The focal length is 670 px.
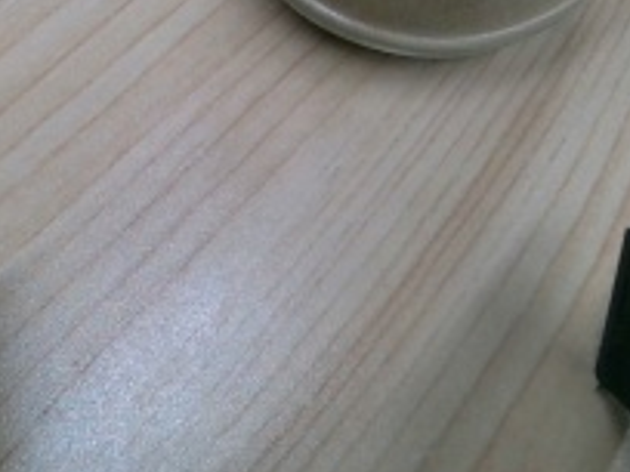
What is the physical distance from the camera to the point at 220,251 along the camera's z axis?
0.066 meters

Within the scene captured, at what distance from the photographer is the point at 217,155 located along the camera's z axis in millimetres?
71

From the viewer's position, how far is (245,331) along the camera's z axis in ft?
0.208

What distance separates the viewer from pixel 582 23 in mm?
85

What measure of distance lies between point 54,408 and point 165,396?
0.010 m

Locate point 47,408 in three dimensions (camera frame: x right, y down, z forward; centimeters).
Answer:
(-2.4, 1.6, 5.8)

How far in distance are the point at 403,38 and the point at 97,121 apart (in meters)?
0.034

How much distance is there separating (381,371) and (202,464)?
0.72 inches

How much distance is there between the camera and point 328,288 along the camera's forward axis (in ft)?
0.217

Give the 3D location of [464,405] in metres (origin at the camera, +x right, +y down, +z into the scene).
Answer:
(0.013, 0.015, 0.063)

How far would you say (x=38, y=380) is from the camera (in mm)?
59

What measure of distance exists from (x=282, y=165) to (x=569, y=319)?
31mm

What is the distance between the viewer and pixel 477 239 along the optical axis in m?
0.071

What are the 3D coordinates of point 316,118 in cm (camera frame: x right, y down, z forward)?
(0.0, -1.3, 7.4)

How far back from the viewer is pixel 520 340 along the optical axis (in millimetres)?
67

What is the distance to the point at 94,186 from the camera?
68mm

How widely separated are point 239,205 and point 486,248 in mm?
25
